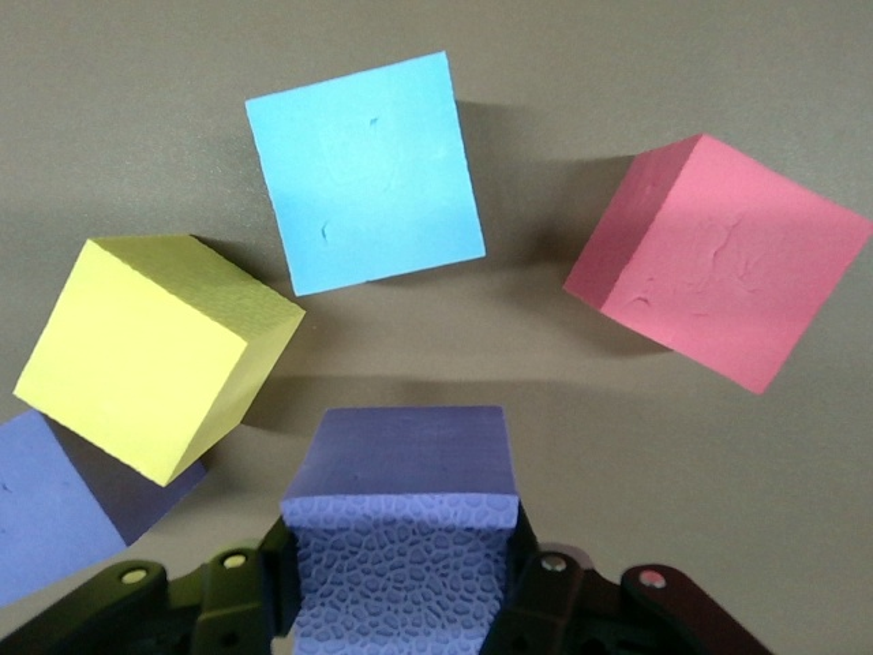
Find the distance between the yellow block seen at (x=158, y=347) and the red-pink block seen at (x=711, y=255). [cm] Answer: Taking depth into account, the yellow block seen at (x=158, y=347) and the red-pink block seen at (x=711, y=255) are 17.4 cm apart.
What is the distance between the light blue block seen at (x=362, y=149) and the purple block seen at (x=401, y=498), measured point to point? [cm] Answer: From the light blue block seen at (x=362, y=149) to the purple block seen at (x=401, y=498) it is 9.9 cm.
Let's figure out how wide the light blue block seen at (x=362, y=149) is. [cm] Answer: To grasp the light blue block seen at (x=362, y=149), the gripper must open about 5.9 cm.
